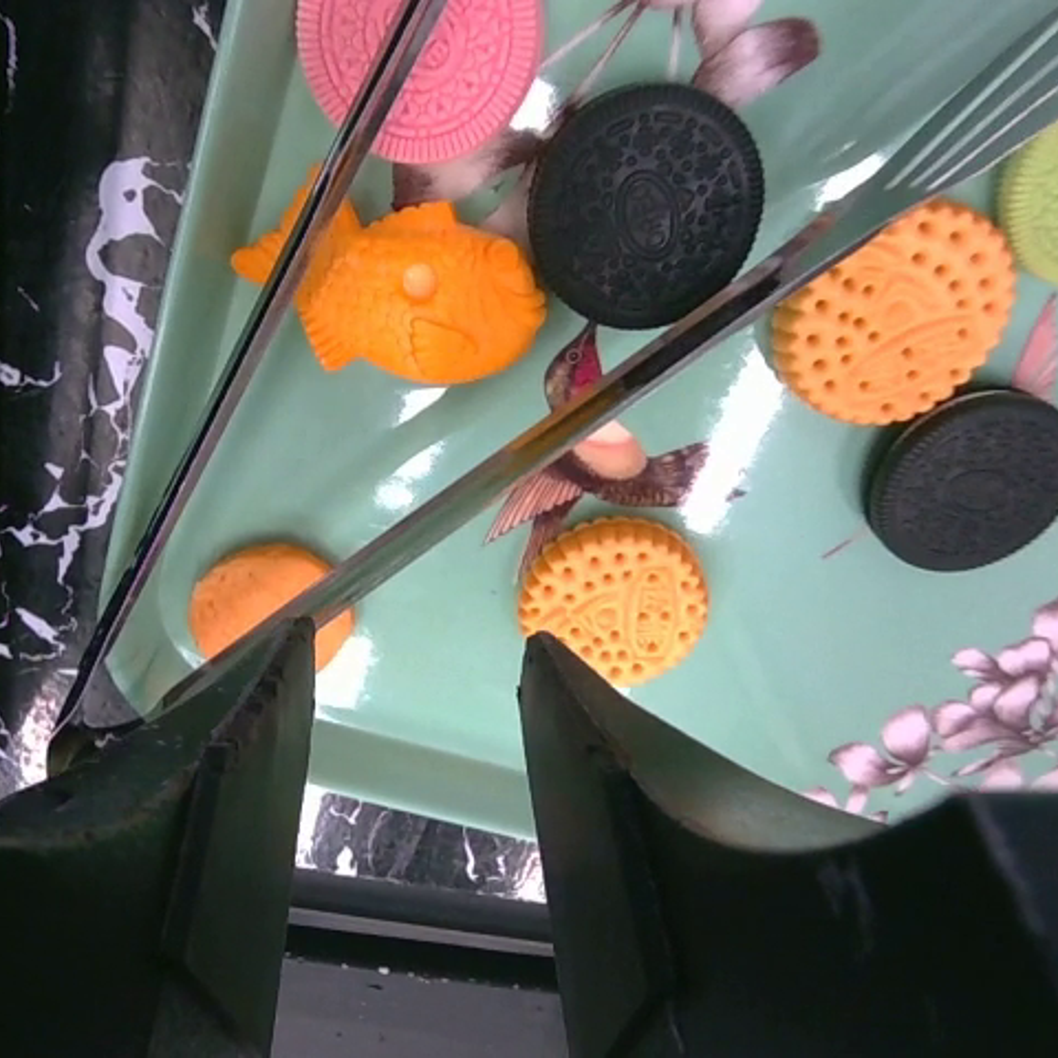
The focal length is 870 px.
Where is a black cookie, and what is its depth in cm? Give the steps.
Pixel: (649, 181)
Edge pixels: (646, 87), (646, 327)
Size in the image = 327 - 87 = 240 px
True size ≈ 4.4 cm
Depth = focal length * true size / size in the image = 870 * 4.4 / 240 = 16.0 cm
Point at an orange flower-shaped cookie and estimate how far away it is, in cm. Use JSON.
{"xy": [880, 340], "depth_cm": 18.1}
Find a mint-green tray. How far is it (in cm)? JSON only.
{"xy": [821, 655], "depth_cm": 23.8}
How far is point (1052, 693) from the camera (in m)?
0.25
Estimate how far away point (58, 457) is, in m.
0.21
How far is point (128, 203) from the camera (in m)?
0.18
